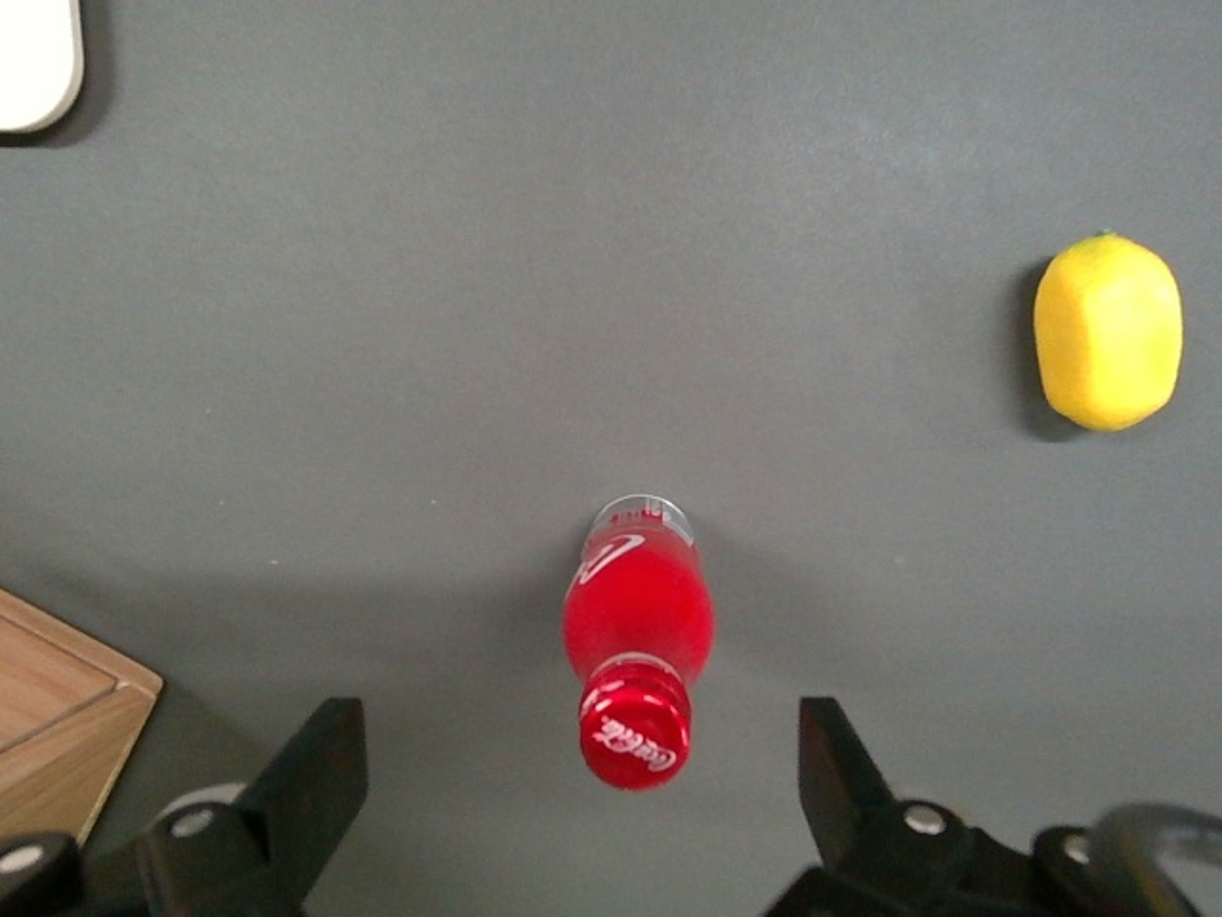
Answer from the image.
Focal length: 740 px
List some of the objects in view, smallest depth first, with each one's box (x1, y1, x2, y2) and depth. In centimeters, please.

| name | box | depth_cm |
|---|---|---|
| red soda bottle | [563, 495, 714, 789] | 21.6 |
| yellow lemon | [1035, 233, 1182, 432] | 29.6 |
| wooden box | [0, 590, 162, 842] | 32.4 |

